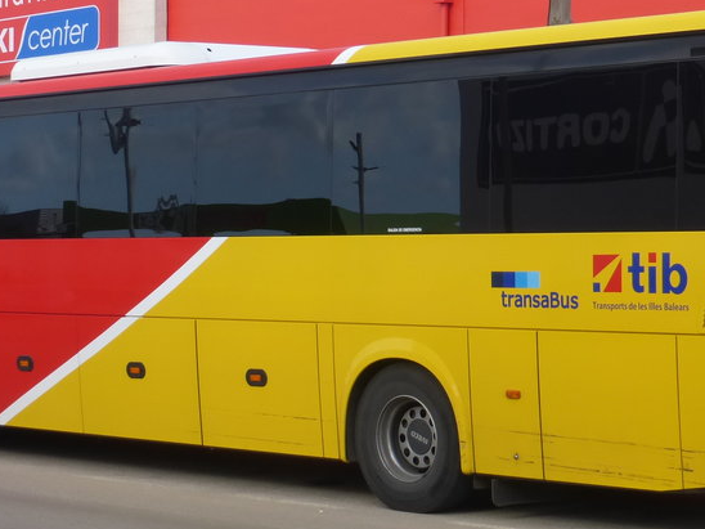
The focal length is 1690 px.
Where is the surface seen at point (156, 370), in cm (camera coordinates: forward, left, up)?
(1379, 159, -86)

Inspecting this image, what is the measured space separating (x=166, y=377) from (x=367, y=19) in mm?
14407

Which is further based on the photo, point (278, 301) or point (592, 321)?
point (278, 301)

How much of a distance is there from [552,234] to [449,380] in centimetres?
132

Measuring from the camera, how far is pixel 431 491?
38.8ft

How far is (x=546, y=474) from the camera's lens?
36.5 feet

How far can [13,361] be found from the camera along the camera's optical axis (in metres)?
15.1

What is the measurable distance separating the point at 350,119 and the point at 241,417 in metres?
2.53

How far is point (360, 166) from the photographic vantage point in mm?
12161

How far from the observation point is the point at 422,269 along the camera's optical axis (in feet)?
38.5

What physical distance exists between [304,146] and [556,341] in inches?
106

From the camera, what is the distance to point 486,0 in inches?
1009

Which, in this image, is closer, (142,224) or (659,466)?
(659,466)

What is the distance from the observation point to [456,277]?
37.8 feet

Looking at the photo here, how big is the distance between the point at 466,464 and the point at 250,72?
3.56 m

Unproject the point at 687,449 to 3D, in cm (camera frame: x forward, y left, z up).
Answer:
(1028, -204, -113)

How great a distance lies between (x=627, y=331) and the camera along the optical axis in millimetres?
10560

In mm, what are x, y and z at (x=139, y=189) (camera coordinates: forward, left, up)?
(13813, 1730, 606)

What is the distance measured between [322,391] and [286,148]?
1.83 meters

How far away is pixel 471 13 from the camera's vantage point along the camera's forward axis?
25.8m

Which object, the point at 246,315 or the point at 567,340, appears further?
the point at 246,315
